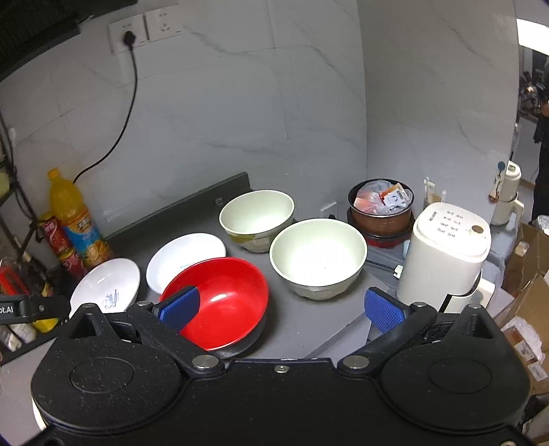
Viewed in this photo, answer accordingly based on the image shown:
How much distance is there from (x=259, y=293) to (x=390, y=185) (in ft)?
2.137

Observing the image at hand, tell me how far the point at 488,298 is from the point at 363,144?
0.730 metres

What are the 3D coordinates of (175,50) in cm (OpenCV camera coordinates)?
(-24.7, -40.9, 44.3)

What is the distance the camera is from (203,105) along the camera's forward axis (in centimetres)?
55.3

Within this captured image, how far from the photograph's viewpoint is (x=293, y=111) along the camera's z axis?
0.707 meters

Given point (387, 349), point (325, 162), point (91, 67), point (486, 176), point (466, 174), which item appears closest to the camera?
point (387, 349)

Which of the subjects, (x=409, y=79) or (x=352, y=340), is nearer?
(x=352, y=340)

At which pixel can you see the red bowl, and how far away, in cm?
(226,298), 38.7 cm

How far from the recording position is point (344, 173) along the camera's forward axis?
95.5cm

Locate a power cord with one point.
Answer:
[120, 137]

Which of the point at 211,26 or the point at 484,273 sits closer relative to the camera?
the point at 211,26

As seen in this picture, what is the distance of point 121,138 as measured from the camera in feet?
1.553

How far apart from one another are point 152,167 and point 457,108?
875 mm

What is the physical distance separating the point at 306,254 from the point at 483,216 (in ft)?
2.156

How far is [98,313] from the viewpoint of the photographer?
72 mm

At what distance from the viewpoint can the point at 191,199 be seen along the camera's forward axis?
63.5cm

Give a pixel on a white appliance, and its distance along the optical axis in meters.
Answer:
[443, 254], 0.439 meters

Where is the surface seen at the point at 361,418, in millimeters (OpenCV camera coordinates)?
(16, 37, 38)

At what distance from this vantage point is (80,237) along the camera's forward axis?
427 millimetres

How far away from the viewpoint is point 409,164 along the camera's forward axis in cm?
82.8
